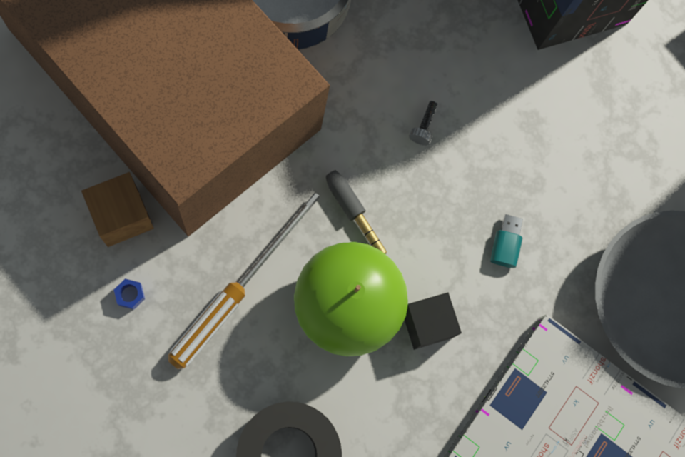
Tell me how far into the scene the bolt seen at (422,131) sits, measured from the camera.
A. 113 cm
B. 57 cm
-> B. 57 cm
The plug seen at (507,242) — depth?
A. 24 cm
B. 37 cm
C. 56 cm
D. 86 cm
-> C. 56 cm
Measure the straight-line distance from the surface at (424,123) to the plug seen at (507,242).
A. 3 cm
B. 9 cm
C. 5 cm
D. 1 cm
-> B. 9 cm
